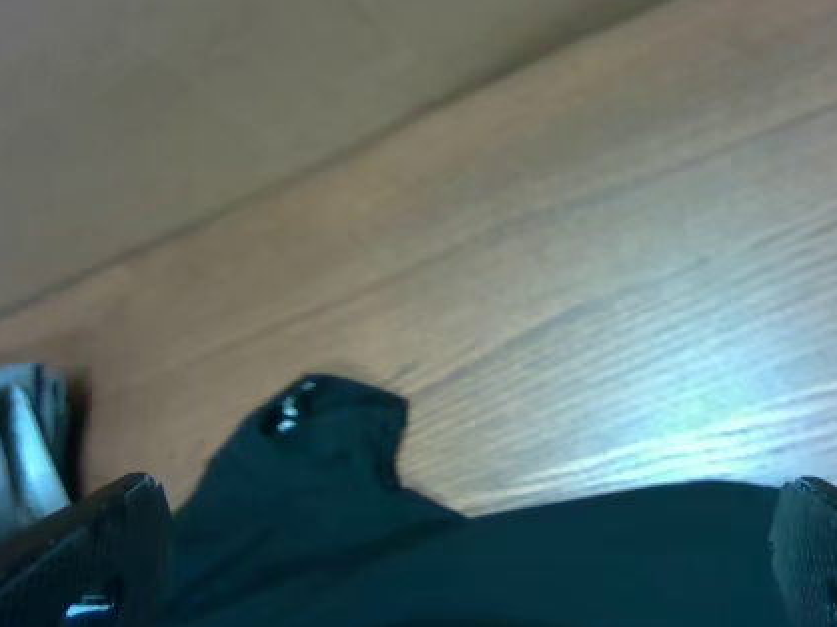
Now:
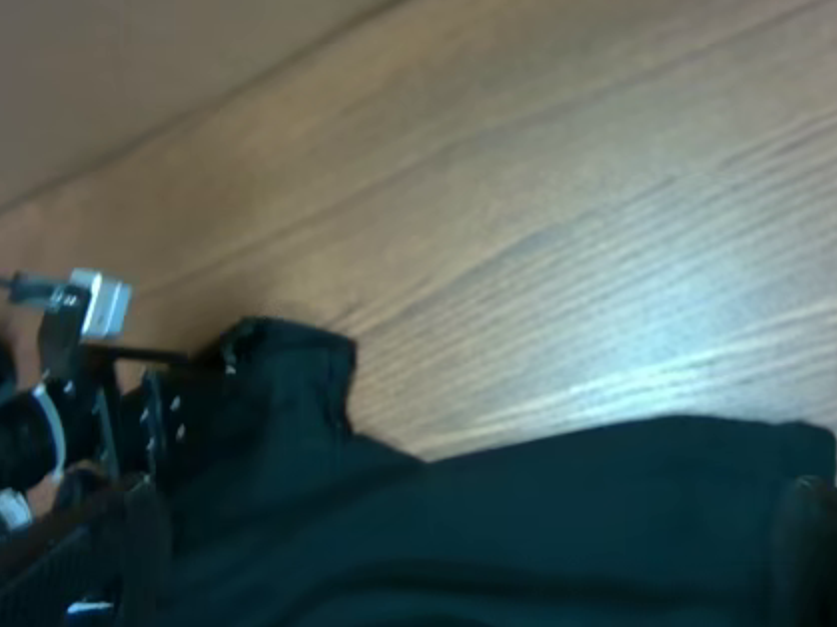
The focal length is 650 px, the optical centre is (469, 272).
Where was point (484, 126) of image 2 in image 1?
[533, 207]
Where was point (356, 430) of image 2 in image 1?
[403, 485]
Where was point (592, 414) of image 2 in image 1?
[629, 477]
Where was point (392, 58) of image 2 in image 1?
[451, 145]
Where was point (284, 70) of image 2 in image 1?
[354, 153]
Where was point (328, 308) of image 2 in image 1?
[384, 369]
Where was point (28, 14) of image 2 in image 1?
[146, 102]
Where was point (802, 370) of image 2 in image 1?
[832, 441]
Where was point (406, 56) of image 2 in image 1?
[464, 144]
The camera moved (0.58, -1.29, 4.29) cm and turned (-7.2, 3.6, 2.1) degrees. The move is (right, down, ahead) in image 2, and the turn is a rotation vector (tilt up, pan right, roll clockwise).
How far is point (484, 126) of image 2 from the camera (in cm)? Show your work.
Same point in image 1: (533, 207)
Lens distortion: small
With the camera's turn undone = (533, 207) rotated by (7.2, -3.6, -2.1) degrees = (489, 122)
Shift in x = 489 - 484 = 5 px, too small to triangulate
Depth: about 52.8 cm
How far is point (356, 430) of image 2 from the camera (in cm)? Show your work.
Same point in image 1: (403, 485)
Lens distortion: small
With the camera's turn undone = (403, 485) rotated by (7.2, -3.6, -2.1) degrees = (370, 402)
Shift in y = 402 - 430 = -28 px
Pixels from centre = 402 - 272 = 130 px
Depth = (focal length * move down - pixels from centre * move ahead) / shift = (650 * (-1.29) - 130 * 4.29) / (-28) = (-838.5 - 557.7) / (-28) = -1396.2 / (-28) = 49.9 cm
